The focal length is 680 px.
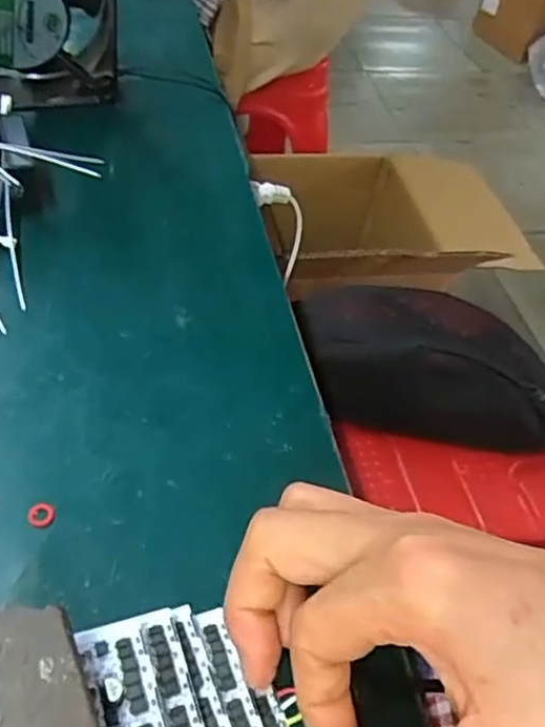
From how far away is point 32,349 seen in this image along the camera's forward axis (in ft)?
1.00

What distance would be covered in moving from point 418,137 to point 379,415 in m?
1.59

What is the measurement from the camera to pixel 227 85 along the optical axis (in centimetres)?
98.9

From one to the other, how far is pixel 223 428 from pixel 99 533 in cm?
6.9

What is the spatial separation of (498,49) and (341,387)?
2.43m

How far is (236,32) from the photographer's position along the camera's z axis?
3.056 feet

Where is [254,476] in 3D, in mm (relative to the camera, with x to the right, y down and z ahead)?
(-8, 46, 280)

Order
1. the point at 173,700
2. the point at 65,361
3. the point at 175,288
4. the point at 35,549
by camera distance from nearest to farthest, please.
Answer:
the point at 173,700 → the point at 35,549 → the point at 65,361 → the point at 175,288

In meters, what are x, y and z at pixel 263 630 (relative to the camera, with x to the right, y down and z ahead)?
(-0.003, 0.085, 0.217)

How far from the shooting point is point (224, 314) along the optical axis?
336 millimetres

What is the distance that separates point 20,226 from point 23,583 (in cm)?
19.6

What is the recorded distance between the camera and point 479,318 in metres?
0.61

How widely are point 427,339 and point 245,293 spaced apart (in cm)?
26.4

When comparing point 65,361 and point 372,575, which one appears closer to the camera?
point 372,575

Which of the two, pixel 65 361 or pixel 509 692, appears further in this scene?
pixel 65 361

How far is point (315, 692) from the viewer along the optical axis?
20.8 centimetres

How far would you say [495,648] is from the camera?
0.17 m

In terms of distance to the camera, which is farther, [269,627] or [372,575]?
[269,627]

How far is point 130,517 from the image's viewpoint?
262mm

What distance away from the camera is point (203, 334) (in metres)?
0.33

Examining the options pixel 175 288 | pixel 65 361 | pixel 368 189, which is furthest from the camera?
pixel 368 189

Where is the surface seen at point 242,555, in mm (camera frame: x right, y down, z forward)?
(-10, 62, 219)

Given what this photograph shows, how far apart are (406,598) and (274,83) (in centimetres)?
99.9
